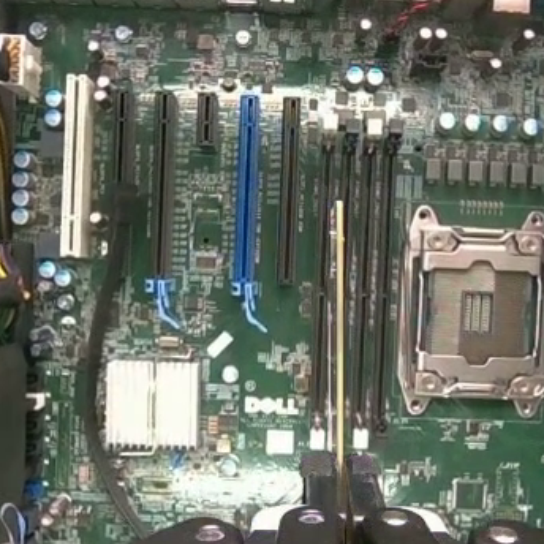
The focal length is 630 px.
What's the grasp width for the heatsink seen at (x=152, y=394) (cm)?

4.6

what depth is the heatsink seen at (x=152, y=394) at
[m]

0.304

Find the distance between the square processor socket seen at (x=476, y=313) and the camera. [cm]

30.7

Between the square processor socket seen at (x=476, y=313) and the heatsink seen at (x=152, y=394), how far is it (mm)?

164

